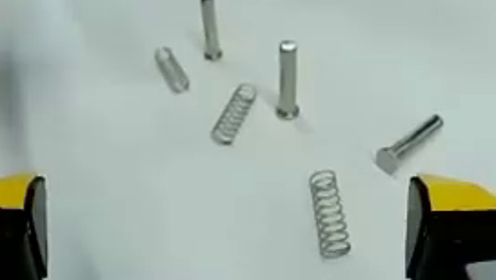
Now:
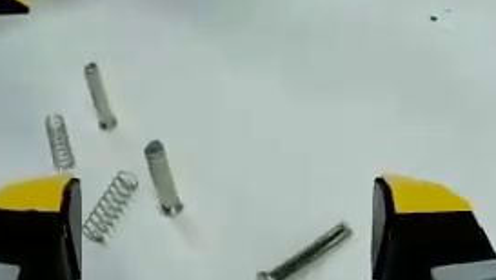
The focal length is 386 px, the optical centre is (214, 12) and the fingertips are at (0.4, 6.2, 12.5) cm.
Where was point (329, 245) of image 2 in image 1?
[429, 129]
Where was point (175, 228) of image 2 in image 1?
[294, 128]
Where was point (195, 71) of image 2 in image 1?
[281, 17]
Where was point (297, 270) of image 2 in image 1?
[407, 148]
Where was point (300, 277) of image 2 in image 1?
[411, 154]
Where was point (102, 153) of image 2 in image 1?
[213, 78]
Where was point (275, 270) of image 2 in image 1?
[392, 146]
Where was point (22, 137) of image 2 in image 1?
[130, 69]
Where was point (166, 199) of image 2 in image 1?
[286, 104]
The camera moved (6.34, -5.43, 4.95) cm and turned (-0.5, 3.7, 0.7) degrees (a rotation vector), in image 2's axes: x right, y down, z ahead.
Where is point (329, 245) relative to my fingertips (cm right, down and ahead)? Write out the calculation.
Match in image 1: (429, 129)
Lens distortion: too large to triangulate
Depth ≈ 18.3 cm
Right of the camera ≈ 6.5 cm
Down from the camera ≈ 13.2 cm
Offset = (right, down, depth) - fingertips = (6.5, 13.2, 18.3) - (0.4, 6.2, 12.5) = (6.1, 7.0, 5.8) cm
Between the fingers? no
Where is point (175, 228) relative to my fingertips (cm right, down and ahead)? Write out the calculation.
Match in image 1: (294, 128)
Lens distortion: too large to triangulate
Depth ≈ 20.7 cm
Right of the camera ≈ -2.4 cm
Down from the camera ≈ 13.1 cm
Offset = (right, down, depth) - fingertips = (-2.4, 13.1, 20.7) - (0.4, 6.2, 12.5) = (-2.8, 6.9, 8.2) cm
Between the fingers? no
